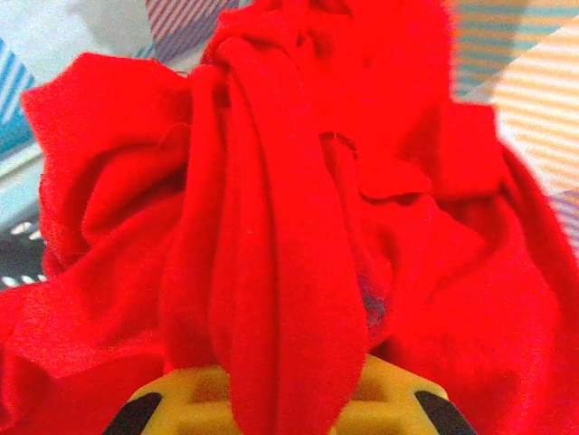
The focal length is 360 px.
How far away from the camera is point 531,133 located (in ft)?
0.712

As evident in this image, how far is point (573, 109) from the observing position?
19.2 cm

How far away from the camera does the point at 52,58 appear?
21.9cm

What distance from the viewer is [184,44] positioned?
297mm

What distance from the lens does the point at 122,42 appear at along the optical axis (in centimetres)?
24.9

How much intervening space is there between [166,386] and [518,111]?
0.243 metres

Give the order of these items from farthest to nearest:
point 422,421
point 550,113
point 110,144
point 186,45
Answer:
point 186,45
point 550,113
point 110,144
point 422,421

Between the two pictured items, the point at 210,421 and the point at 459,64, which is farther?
the point at 459,64

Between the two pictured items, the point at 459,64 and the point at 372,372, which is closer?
the point at 372,372

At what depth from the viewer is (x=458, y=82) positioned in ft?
0.770

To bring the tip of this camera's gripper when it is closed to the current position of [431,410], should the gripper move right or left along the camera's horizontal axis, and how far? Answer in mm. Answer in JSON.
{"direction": "right", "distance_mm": 23}

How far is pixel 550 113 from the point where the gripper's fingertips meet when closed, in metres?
0.210

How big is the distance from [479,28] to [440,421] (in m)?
0.224

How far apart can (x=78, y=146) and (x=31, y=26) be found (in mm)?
166

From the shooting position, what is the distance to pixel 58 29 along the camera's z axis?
0.673ft

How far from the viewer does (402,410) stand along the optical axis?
57 millimetres

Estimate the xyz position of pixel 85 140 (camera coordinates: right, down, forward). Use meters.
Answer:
(-0.047, -0.019, 0.084)

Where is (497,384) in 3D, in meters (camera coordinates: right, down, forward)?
(0.052, 0.040, 0.085)

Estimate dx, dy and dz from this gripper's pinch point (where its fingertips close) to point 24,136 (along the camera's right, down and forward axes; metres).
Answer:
(-0.185, -0.094, 0.157)

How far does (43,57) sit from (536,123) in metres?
0.301

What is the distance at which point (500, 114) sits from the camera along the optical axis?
0.226 meters

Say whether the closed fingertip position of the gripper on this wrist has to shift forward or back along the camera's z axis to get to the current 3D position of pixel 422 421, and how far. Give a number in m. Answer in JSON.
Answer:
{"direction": "back", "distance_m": 0.038}

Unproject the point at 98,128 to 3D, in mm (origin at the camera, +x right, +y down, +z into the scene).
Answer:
(-44, -22, 84)

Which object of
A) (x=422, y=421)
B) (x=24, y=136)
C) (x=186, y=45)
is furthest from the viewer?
(x=186, y=45)

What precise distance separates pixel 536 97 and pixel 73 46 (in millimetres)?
282

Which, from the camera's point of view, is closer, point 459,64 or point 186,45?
point 459,64

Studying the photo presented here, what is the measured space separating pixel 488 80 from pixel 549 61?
0.035 metres
